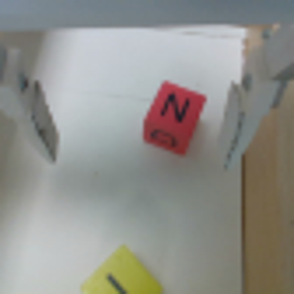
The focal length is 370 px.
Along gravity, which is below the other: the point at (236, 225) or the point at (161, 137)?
point at (236, 225)

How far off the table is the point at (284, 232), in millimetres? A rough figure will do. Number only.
69

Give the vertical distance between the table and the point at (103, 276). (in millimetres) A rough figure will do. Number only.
30

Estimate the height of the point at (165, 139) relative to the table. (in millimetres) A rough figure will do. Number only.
21

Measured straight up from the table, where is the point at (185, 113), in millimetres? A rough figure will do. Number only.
36

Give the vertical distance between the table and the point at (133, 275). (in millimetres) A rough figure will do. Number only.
28

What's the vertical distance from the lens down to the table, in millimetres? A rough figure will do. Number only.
256

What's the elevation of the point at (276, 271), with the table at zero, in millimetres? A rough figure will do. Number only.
57

